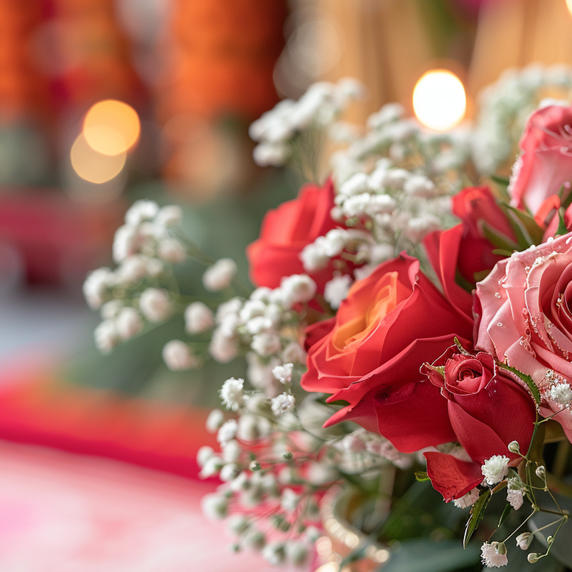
What's the distance from my viewpoint to the rose bud located at <477, 418> (millimeters)? Roughly is fine. Format: JSON -> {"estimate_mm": 299}
How far is the orange-tinted rose located at <387, 355> from where the picture was taken (millimeters)? Roughly is fine. Format: JSON -> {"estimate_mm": 316}
Which is at a greater distance from the camera, pixel <465, 424> or pixel <257, 473>? Format: JSON -> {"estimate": "pixel <257, 473>"}
hey which is further back, pixel <392, 482> or the green leaf located at <568, 538>
Format: JSON -> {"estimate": "pixel <392, 482>"}
Find the depth of pixel <463, 403>. I need it in millimeters. Roughly is fine. Format: JSON -> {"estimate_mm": 295}
